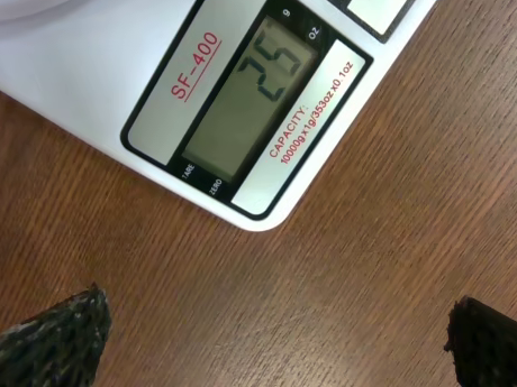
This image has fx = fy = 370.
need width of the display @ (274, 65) 0.8 in
